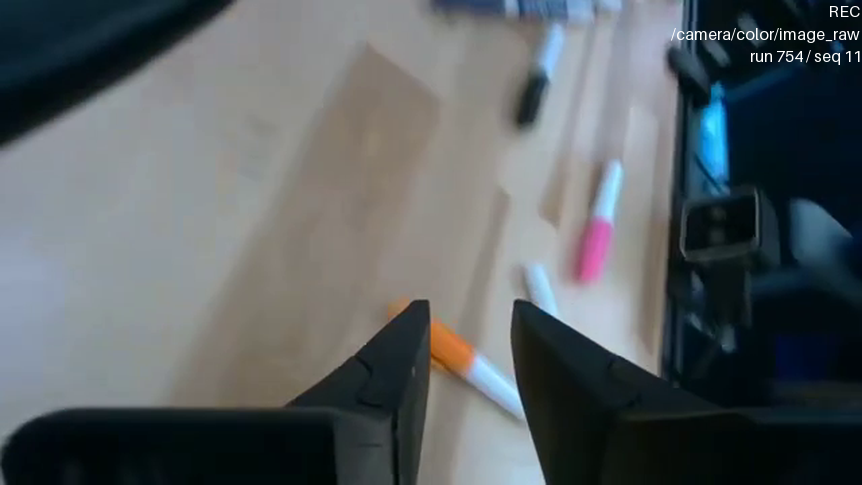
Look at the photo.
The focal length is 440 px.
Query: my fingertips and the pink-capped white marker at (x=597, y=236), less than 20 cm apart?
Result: Yes.
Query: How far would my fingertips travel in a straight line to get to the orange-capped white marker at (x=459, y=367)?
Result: 7.2 cm in a straight line.
